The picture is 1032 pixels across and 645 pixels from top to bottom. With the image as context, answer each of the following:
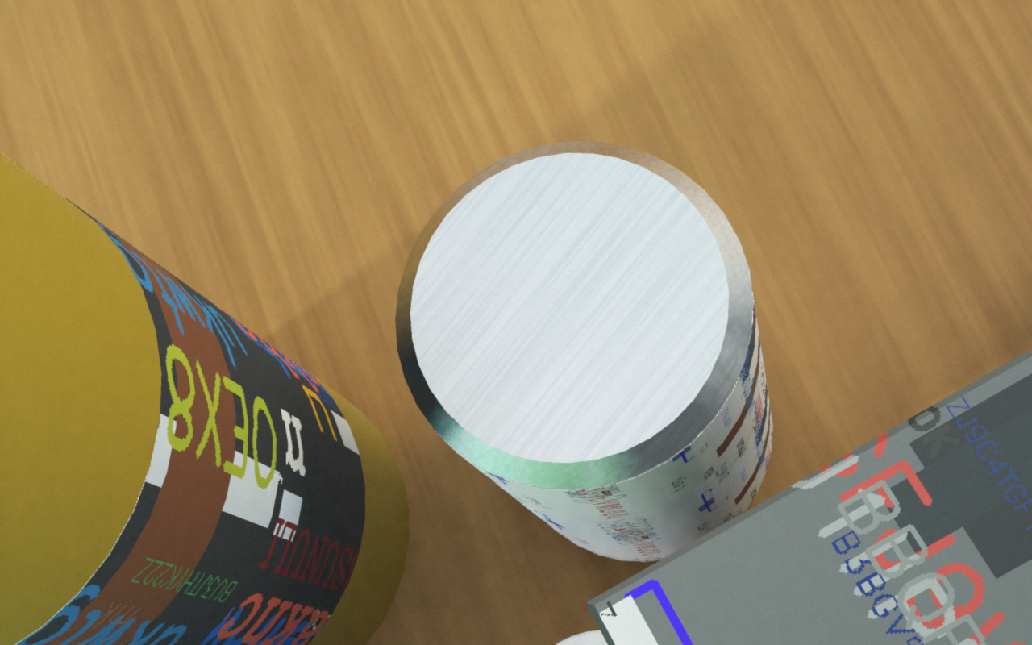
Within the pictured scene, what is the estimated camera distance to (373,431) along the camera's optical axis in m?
0.388

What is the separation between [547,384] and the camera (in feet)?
0.870

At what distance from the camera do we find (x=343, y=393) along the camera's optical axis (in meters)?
0.403

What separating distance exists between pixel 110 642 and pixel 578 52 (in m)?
0.221

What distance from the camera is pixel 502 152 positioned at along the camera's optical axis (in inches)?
16.23

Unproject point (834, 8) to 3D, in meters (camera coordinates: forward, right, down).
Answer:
(0.405, 0.086, -0.085)

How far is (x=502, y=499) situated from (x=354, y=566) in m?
0.053

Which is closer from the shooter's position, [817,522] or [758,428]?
[817,522]

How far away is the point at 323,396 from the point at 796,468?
0.119 m

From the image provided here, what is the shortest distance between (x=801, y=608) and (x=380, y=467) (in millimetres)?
227

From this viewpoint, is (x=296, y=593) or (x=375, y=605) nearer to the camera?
(x=296, y=593)

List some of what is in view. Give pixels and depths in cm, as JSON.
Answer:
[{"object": "can", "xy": [592, 346], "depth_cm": 26.5}]

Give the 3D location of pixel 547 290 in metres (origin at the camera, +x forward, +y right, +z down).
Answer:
(0.270, 0.006, -0.006)

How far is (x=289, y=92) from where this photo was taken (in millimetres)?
430

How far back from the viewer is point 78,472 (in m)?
0.219

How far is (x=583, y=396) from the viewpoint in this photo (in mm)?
263

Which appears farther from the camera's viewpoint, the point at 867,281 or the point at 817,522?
the point at 867,281

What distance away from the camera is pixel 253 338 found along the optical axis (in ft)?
1.040
